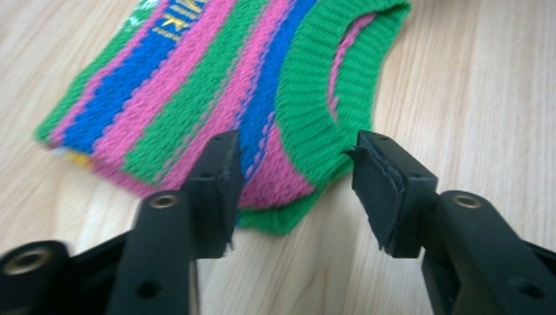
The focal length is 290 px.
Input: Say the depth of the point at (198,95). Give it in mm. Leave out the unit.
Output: 135
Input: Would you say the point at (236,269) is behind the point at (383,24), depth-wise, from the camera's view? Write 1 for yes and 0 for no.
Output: 0
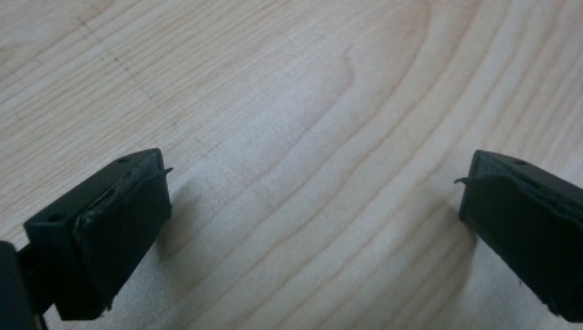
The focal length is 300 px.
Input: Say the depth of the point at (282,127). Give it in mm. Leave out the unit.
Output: 114
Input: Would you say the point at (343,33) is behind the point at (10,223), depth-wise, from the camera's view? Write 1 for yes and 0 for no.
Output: 1
